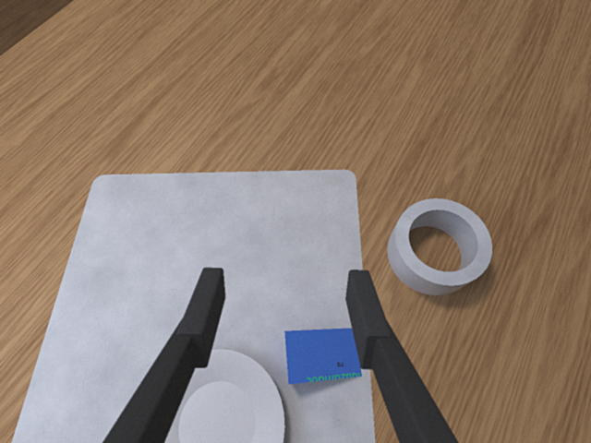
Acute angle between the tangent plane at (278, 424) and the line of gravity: 68°
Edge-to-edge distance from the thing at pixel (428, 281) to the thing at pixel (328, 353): 8 cm
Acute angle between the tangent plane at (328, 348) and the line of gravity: 66°
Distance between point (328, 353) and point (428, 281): 13 cm
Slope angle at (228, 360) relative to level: 25°
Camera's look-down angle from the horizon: 65°
